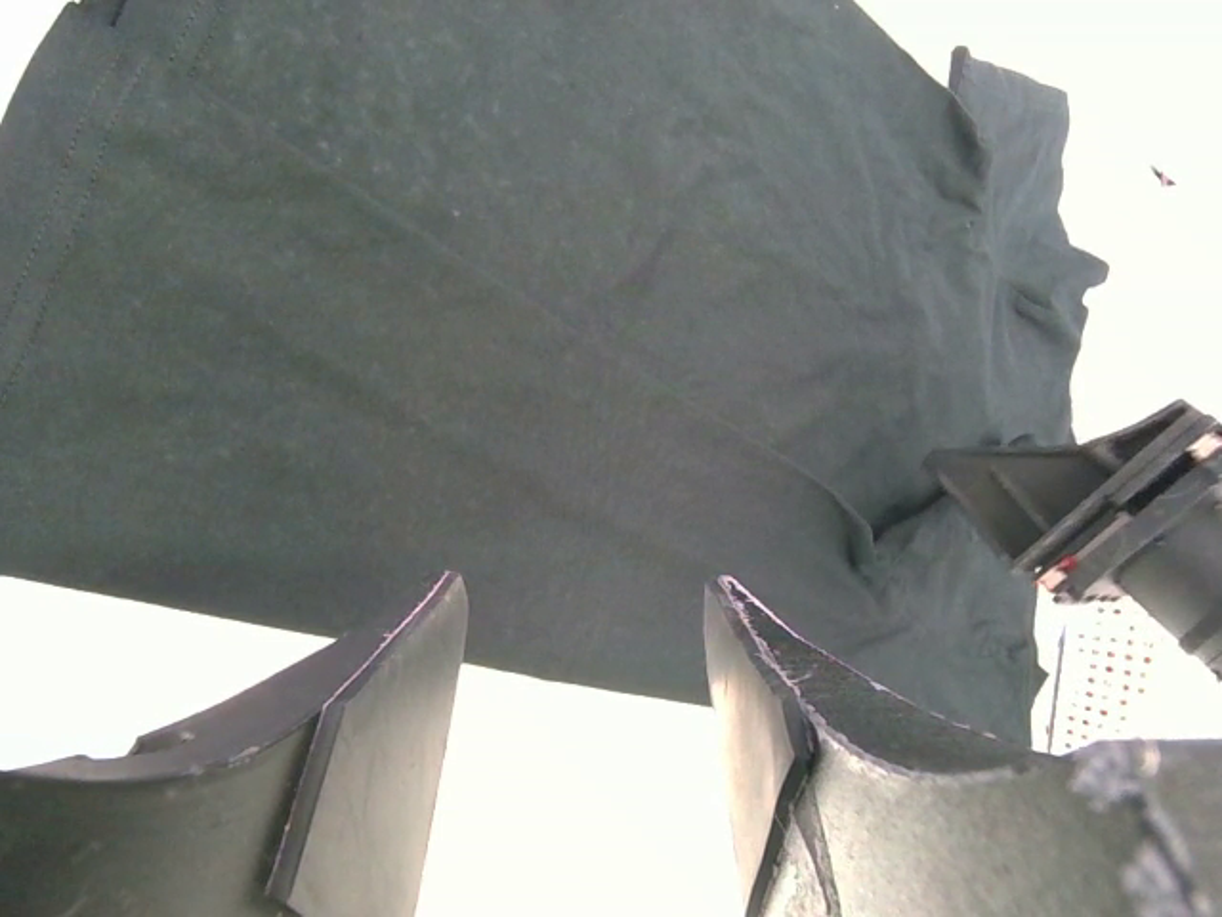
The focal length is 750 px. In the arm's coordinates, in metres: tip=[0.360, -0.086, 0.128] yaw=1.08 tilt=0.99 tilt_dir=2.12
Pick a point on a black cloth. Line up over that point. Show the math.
Black cloth: at (587, 306)
Spot straight below the gripper: (369, 526)
Offset right in the image ≈ 0.086 m
Offset up in the image ≈ 0.080 m
Image right, in the arm's axes = (cos(yaw), sin(yaw)) = (cos(1.08), sin(1.08)) = (0.471, 0.882)
Image up, in the arm's axes = (-sin(yaw), cos(yaw)) = (-0.882, 0.471)
Move = offset right × image right + offset up × image up = 0.086 × (0.471, 0.882) + 0.080 × (-0.882, 0.471) = (-0.030, 0.114) m
Goal = tip + move = (0.360, -0.086) + (-0.030, 0.114) = (0.330, 0.028) m
Distance to move = √((-0.030)² + 0.114²) = 0.118 m
Lined up to begin with (within 0.02 m)? 0.118 ≥ 0.02, so no
